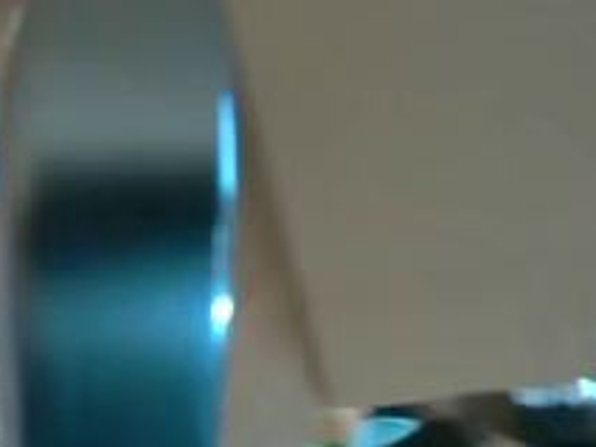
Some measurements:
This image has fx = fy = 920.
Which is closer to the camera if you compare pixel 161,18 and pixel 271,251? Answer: Pixel 161,18
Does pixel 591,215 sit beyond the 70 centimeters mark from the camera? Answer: Yes
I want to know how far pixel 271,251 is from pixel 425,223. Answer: 15.7 centimeters
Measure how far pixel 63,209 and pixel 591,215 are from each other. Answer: 91.3 centimeters
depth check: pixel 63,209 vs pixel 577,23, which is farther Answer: Pixel 577,23
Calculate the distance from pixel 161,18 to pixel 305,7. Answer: 88.8 centimeters
